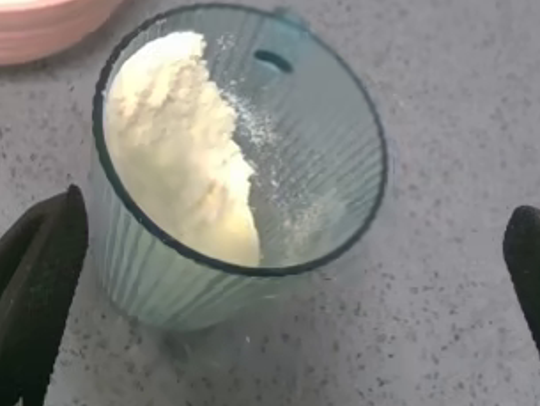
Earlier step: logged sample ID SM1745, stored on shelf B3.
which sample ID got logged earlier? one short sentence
The logged sample ID was SM1745.
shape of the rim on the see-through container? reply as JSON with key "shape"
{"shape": "round"}
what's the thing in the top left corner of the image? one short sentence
It's a pink object with a rounded, ridged side, only partly in view.
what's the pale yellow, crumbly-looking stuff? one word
powder
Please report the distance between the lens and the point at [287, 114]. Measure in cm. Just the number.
19.8
